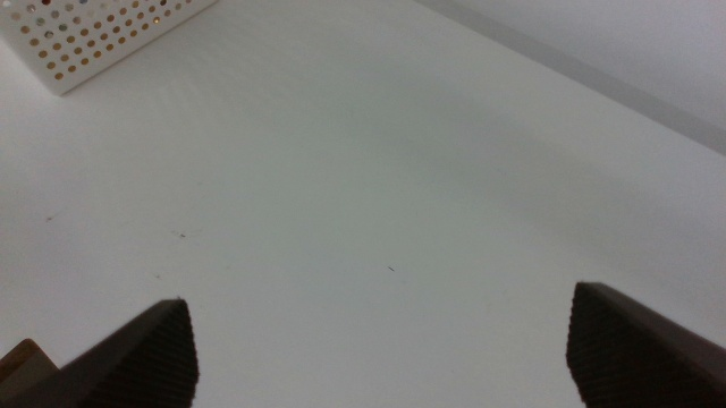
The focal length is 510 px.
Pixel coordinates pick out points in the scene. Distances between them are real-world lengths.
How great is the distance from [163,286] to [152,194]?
10.2 centimetres

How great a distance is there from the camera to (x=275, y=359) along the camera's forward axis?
425 millimetres

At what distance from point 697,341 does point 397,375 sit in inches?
13.89

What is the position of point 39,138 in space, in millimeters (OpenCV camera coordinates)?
(-335, -72, 546)

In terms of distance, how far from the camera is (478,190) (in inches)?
20.17

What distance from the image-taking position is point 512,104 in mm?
571

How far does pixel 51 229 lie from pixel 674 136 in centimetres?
63.8

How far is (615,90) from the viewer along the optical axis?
0.626 m

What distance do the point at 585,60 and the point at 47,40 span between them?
23.76 inches

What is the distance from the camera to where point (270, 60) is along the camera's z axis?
1.984 feet

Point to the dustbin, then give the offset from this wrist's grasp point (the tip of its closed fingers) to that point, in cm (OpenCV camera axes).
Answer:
(102, 33), offset (-28.6, -22.4, 45.1)

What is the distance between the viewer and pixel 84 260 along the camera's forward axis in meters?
0.472

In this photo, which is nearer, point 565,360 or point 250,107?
point 565,360

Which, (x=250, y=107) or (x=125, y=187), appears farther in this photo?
(x=250, y=107)

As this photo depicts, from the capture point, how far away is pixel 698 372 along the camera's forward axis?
0.252 ft

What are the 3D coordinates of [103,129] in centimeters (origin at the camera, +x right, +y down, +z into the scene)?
(-26.9, -8.2, 55.2)

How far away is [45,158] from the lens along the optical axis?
533 millimetres

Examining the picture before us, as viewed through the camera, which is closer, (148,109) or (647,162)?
(647,162)
